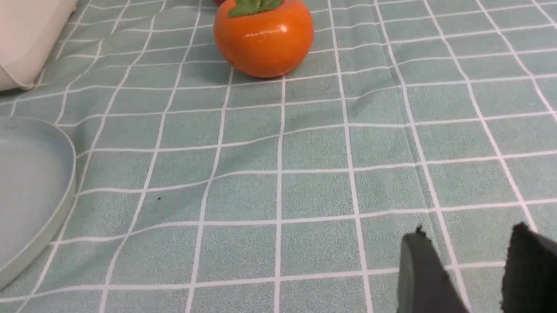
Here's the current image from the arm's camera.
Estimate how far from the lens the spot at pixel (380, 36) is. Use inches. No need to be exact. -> 17
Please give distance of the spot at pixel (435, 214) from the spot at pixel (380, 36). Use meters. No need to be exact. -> 0.21
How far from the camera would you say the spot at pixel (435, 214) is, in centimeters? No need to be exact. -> 27
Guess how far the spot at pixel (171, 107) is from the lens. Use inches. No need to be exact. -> 15
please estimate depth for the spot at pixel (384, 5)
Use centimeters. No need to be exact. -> 47
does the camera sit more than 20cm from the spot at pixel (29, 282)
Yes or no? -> yes
